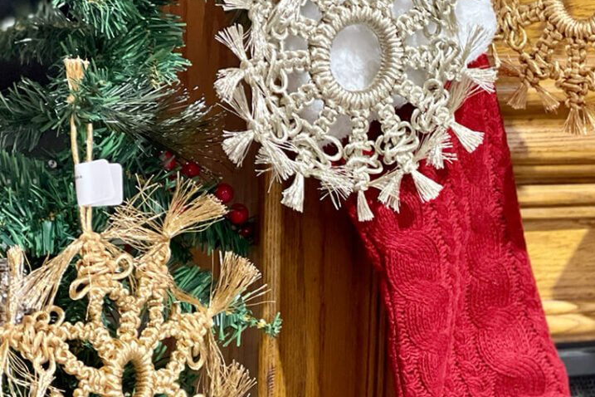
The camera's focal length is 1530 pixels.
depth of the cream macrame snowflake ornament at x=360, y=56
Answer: around 0.937 m
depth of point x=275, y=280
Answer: around 1.011 m
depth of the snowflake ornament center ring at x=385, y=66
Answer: around 0.938 m
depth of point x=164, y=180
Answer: around 0.961 m
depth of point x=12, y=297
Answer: around 0.874 m
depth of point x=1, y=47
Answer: around 0.970 m
